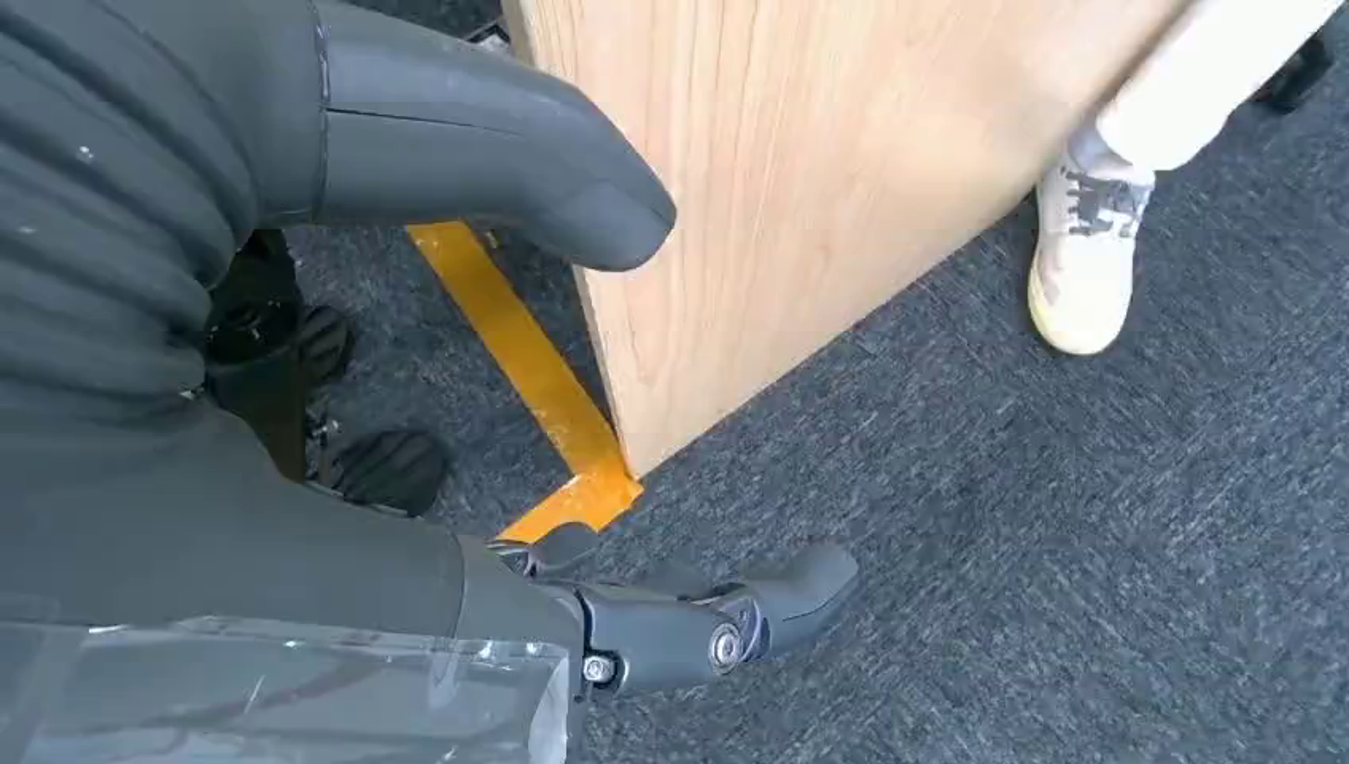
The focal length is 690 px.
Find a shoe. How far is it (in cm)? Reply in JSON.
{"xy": [1093, 198], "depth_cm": 74.7}
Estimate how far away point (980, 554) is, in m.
0.72
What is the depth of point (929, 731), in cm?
66.3
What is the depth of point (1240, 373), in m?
0.79
